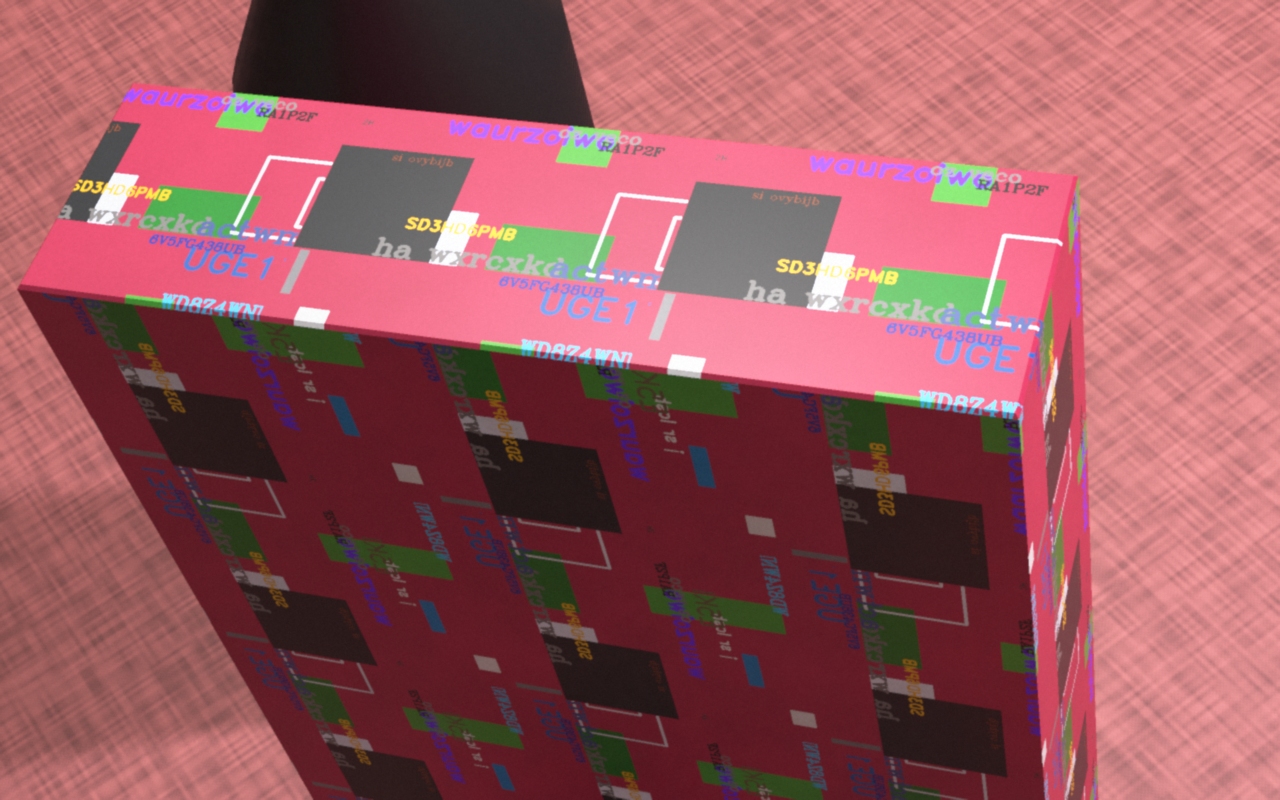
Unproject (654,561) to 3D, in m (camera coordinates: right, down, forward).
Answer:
(0.003, 0.033, 0.479)

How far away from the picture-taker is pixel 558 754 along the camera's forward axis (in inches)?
22.23

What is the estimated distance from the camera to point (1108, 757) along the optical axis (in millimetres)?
706

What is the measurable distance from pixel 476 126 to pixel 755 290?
2.94 inches

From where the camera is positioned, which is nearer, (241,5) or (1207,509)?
(1207,509)

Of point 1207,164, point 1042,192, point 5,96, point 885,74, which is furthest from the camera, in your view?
point 5,96

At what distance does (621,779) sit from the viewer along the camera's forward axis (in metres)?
0.566

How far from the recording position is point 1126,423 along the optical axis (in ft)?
2.555

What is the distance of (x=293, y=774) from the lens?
2.460 feet

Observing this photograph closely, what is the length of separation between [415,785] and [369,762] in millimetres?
14

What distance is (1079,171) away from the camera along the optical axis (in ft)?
2.787

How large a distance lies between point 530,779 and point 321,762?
2.46 inches

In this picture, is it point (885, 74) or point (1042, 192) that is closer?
point (1042, 192)

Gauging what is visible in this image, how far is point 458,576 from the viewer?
508 mm

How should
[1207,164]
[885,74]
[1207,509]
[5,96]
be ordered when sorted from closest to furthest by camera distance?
[1207,509]
[1207,164]
[885,74]
[5,96]

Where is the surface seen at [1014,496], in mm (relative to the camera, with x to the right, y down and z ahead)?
(68, 17, 424)

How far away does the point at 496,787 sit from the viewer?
59.1 cm

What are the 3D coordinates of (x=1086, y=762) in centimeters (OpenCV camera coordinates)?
(11.1, 9.0, 58.6)

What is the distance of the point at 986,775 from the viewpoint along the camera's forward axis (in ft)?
1.677

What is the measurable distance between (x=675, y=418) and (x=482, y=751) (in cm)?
16.9

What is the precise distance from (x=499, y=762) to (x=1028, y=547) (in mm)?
188

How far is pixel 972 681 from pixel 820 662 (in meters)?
0.032

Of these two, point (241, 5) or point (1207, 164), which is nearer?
point (1207, 164)
